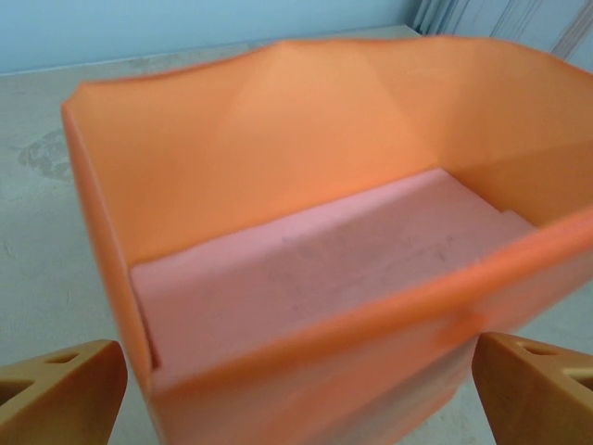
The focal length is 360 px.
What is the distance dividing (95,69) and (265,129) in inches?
16.21

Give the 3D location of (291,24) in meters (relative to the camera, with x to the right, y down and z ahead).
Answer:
(-0.002, -0.345, 0.633)

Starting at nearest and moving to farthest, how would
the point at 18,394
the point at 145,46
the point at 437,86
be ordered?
the point at 18,394 → the point at 437,86 → the point at 145,46

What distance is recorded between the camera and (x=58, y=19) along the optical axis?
0.45 m

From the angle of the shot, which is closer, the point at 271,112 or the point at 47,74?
the point at 271,112

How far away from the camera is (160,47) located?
1.761 feet

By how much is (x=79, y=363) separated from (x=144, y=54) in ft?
1.83

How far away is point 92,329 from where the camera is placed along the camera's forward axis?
240 millimetres

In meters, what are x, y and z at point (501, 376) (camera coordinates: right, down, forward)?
(0.048, 0.036, 0.082)

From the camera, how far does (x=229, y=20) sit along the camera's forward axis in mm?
565

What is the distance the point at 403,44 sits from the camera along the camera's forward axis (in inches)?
4.94

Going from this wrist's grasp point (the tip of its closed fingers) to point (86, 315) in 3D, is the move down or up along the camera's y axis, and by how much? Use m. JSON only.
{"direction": "down", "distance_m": 0.031}

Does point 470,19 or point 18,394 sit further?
point 470,19

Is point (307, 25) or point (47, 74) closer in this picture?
point (47, 74)

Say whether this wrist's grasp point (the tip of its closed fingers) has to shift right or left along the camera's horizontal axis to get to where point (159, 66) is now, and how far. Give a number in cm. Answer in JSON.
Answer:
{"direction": "left", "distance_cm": 17.0}

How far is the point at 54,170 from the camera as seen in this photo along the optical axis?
32.1 centimetres

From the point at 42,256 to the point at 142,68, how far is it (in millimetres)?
282

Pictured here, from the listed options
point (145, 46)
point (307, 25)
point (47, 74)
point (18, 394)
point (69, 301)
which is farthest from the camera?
point (307, 25)

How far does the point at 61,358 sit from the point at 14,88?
425 millimetres

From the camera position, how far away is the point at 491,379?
0.09 m

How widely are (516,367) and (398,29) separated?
2.425ft

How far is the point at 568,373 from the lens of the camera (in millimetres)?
69

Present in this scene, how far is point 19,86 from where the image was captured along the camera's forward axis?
386 millimetres

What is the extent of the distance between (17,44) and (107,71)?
0.12m

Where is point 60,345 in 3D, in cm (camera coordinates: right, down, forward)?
(-15.0, 8.1, 23.0)

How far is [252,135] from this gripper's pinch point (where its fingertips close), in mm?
70

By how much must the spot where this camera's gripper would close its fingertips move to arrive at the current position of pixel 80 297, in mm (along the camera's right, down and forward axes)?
(-151, 20, 159)
